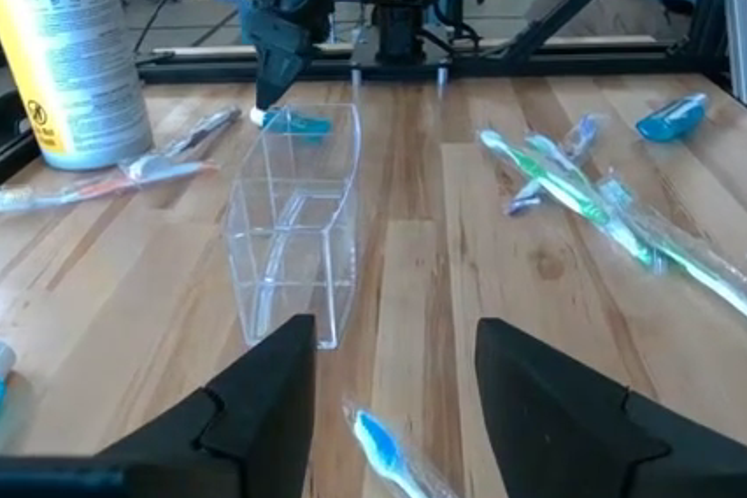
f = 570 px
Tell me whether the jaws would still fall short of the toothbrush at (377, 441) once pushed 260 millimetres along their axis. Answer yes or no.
No
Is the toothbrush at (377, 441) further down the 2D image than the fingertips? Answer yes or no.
Yes
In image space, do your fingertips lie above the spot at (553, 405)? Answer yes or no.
Yes
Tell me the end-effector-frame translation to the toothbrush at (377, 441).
4 millimetres to the right, 108 millimetres down and 110 millimetres forward
